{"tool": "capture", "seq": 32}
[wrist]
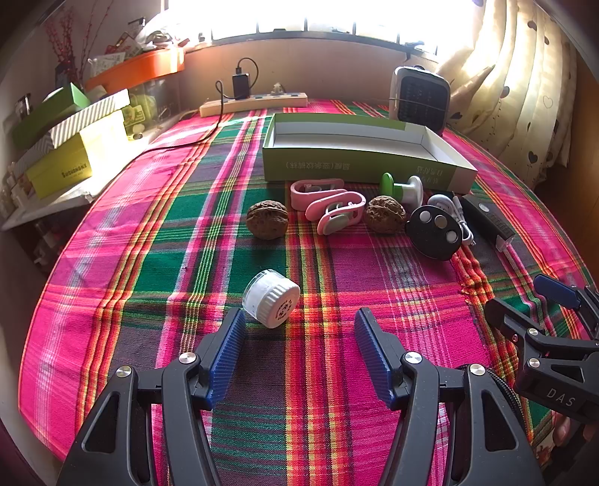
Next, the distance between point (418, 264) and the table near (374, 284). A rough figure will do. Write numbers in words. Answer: four centimetres
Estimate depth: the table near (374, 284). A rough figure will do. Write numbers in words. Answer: fourteen centimetres
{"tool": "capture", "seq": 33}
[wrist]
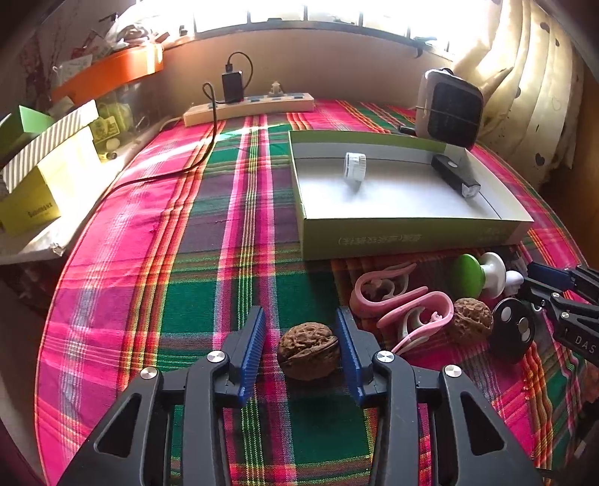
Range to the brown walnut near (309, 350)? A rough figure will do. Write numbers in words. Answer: ten centimetres
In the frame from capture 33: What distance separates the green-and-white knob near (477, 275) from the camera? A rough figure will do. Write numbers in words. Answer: eleven centimetres
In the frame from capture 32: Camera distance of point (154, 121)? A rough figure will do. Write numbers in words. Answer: forty-four centimetres
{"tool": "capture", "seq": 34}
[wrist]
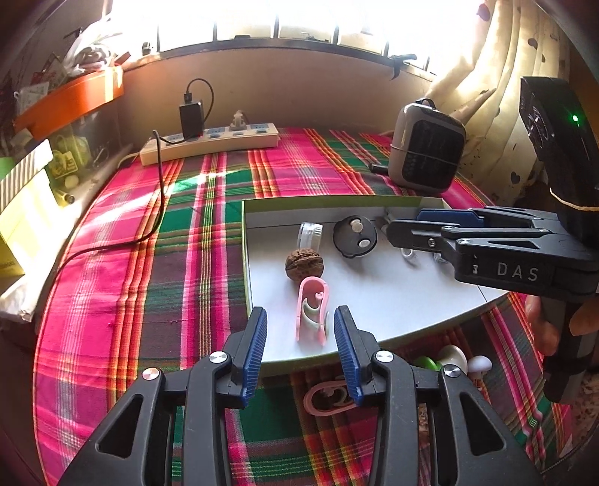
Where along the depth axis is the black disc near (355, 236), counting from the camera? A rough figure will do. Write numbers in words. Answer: twenty-one centimetres
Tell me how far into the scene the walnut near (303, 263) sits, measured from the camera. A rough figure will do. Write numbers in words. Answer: seventeen centimetres
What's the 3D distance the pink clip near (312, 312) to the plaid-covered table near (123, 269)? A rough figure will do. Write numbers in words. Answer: eighteen centimetres
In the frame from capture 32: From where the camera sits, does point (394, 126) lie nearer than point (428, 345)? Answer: nope
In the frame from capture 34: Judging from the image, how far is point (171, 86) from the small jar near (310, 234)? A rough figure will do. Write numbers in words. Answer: fifty centimetres
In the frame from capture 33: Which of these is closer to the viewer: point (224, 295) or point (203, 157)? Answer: point (224, 295)
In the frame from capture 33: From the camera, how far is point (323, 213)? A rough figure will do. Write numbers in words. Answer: eighteen centimetres
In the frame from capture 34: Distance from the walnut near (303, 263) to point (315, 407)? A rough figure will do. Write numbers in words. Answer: ten centimetres
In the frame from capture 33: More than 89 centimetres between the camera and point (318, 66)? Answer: nope
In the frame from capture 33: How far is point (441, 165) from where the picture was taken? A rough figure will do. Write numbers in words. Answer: twenty-two centimetres
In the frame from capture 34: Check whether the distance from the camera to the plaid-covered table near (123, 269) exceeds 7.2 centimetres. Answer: yep
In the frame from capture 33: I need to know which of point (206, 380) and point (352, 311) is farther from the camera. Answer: point (352, 311)
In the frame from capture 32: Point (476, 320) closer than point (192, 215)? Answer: yep
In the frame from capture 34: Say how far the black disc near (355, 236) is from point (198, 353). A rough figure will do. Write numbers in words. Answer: sixteen centimetres
